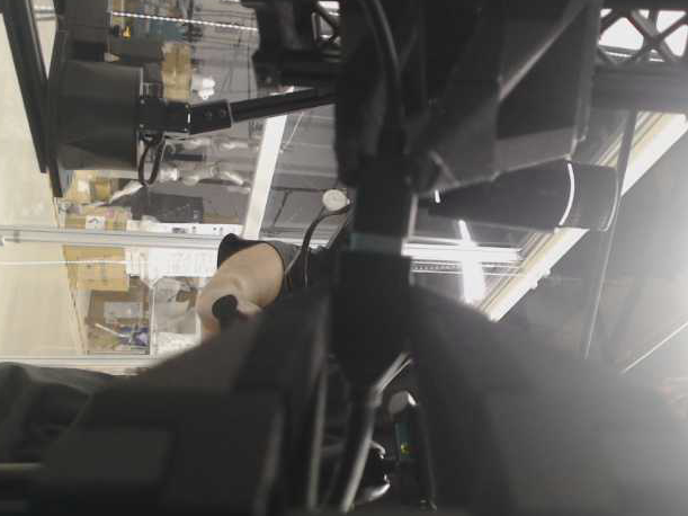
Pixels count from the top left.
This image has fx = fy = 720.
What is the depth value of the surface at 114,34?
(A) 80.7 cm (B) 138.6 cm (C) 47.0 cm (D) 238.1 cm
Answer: (A) 80.7 cm
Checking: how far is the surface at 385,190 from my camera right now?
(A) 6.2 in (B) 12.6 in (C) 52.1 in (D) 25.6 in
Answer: (A) 6.2 in
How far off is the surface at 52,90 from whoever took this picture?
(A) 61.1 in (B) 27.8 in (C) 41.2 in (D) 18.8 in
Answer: (B) 27.8 in
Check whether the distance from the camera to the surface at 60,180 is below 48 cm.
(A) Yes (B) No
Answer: (B) No
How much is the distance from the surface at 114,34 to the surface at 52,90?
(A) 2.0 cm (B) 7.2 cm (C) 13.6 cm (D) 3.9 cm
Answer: (C) 13.6 cm
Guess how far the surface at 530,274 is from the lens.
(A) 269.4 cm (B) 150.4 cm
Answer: (A) 269.4 cm
